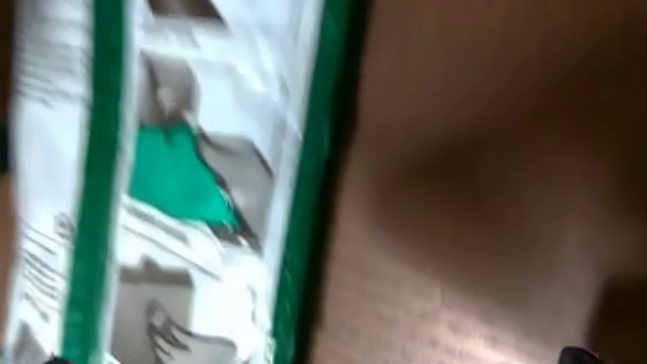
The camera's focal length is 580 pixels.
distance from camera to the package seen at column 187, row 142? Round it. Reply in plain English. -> The package seen at column 187, row 142 has a depth from the camera of 14 cm.
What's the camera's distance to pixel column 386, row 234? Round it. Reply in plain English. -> From the lens, pixel column 386, row 234 is about 13 cm away.
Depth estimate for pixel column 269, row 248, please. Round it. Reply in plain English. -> The range from the camera to pixel column 269, row 248 is 13 cm.
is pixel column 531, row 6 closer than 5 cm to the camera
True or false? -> False
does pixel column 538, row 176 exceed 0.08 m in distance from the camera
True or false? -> True
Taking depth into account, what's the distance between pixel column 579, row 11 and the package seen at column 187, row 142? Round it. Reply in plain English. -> The segment joining pixel column 579, row 11 and the package seen at column 187, row 142 has a length of 9 cm.
